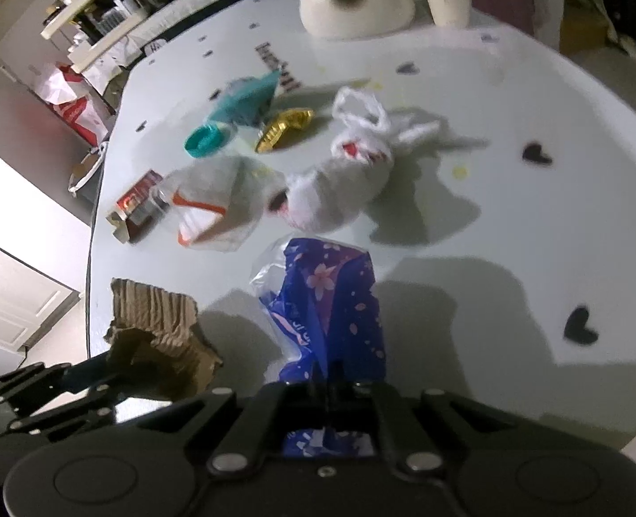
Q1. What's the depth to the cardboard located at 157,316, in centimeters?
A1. 20.8 cm

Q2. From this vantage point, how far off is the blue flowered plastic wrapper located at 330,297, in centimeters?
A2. 13.9 cm

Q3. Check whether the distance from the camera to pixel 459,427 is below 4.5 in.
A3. Yes

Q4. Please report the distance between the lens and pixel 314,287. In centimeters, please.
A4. 14.0 cm

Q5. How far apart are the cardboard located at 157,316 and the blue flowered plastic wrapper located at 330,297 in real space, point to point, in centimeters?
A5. 13.7 cm

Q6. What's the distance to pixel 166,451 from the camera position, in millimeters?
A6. 53 mm

